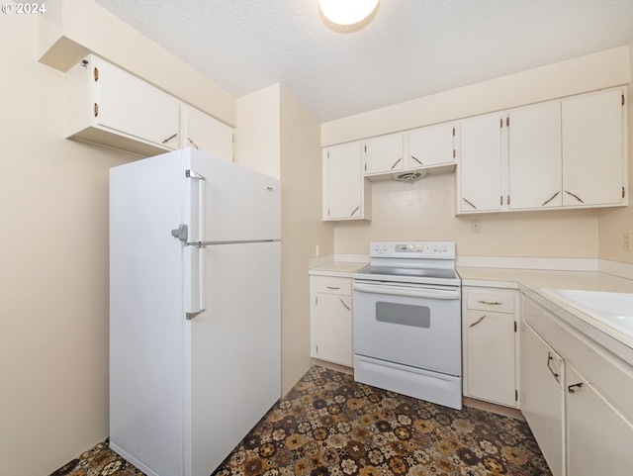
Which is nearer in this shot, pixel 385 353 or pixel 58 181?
pixel 58 181

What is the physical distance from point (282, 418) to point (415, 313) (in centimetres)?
122

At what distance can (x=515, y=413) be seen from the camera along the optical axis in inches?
63.6

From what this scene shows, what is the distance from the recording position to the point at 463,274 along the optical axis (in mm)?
1873

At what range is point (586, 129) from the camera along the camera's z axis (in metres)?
1.68

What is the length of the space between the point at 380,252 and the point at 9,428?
8.55 ft

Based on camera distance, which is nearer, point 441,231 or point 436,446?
point 436,446

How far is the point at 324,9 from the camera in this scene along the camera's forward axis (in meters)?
1.13

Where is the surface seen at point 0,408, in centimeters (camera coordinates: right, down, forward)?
(-148, 79, 110)

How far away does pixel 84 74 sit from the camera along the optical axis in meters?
1.25

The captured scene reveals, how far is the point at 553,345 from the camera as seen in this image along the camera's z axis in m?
1.11

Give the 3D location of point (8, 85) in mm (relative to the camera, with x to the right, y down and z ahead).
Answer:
(-1493, -738, 1144)

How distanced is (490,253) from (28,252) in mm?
3233

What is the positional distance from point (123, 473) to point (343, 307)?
168cm

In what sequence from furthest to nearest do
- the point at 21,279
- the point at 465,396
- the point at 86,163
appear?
the point at 465,396
the point at 86,163
the point at 21,279

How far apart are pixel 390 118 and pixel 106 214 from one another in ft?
7.94

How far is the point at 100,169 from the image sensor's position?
1.46 metres

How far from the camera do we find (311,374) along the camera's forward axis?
85.7 inches

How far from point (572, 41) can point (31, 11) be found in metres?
3.15

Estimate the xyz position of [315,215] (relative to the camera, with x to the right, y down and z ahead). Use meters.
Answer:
(-0.02, -0.23, 2.44)

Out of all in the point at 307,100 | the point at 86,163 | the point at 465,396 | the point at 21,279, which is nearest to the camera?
the point at 21,279

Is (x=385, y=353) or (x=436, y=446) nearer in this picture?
(x=436, y=446)

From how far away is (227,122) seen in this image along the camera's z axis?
200 centimetres
